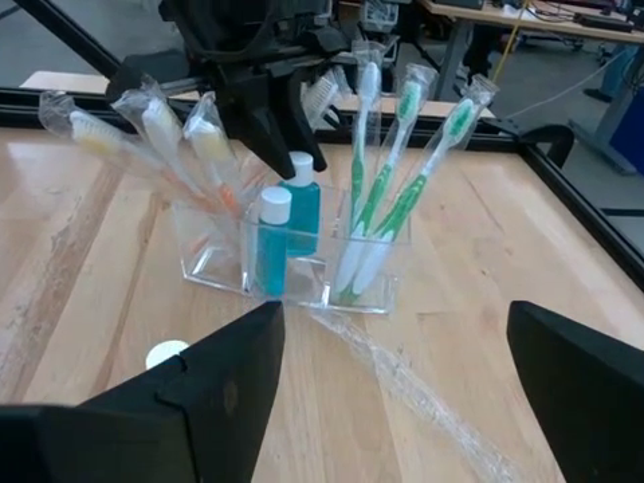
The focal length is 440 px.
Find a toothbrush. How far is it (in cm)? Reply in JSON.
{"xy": [463, 114], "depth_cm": 32.4}
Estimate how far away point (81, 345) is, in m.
0.304
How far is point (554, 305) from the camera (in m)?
0.404
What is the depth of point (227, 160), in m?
0.271
